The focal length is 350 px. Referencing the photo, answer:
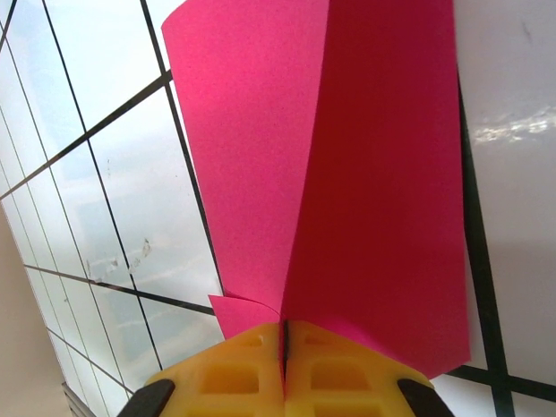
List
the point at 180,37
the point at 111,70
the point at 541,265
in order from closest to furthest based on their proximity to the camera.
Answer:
the point at 541,265, the point at 180,37, the point at 111,70

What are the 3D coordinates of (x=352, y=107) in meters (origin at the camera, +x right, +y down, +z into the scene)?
(0.017, -0.023, 0.082)

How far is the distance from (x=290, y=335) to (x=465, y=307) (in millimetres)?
39

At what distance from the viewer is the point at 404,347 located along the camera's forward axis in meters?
0.089

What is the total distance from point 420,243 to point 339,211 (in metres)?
0.021

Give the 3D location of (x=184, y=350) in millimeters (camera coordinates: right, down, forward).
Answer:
(-52, 79, 194)

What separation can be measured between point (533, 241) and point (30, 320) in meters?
0.672

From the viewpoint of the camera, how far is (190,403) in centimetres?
5.7

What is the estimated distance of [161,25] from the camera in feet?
0.418

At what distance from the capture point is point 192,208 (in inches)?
5.84

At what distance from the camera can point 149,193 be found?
172 mm

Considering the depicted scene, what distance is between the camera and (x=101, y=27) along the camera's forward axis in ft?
0.523

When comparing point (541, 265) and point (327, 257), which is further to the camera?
point (327, 257)

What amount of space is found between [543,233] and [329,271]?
5.1 centimetres

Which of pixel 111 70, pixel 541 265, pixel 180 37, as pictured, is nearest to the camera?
pixel 541 265

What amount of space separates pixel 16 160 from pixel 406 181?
1.336 feet

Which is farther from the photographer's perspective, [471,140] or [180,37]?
[180,37]

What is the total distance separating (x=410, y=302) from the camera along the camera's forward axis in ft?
0.279

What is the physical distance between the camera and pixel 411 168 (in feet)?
0.251

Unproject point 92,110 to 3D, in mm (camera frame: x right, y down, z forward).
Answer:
(-101, -54, 192)

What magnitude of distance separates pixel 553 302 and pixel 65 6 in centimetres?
23.1

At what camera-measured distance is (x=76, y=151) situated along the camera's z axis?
0.227m

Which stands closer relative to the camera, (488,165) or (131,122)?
(488,165)
